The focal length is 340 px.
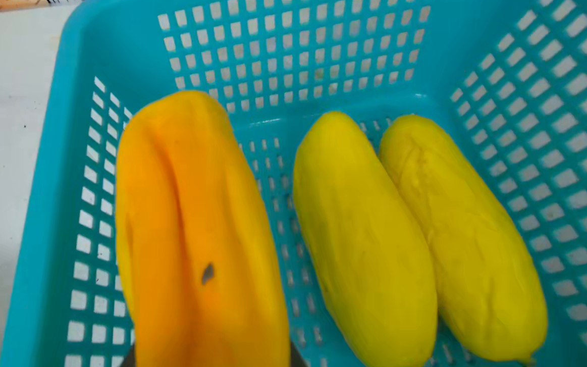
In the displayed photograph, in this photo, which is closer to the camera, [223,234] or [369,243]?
[223,234]

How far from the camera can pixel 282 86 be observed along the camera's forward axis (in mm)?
242

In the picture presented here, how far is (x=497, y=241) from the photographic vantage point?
18.0 centimetres

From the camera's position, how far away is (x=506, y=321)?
0.176 metres

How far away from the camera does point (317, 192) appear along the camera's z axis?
18.5cm

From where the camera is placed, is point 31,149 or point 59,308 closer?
point 59,308

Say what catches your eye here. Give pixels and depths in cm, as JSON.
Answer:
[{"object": "ridged orange fruit", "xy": [198, 240], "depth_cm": 8.5}]

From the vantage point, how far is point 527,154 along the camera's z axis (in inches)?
8.44

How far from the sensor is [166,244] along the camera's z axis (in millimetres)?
82

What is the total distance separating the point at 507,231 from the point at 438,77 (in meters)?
0.116

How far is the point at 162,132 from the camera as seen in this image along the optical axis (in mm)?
99

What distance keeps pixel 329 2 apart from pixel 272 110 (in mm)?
80

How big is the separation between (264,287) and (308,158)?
4.49 inches

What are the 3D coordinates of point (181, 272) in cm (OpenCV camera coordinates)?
(-2.8, 2.0, 8.1)

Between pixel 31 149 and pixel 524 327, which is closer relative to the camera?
pixel 524 327

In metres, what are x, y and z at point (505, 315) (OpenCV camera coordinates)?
(0.087, 0.052, 0.176)

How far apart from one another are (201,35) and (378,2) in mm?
108

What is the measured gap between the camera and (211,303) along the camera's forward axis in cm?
7.9
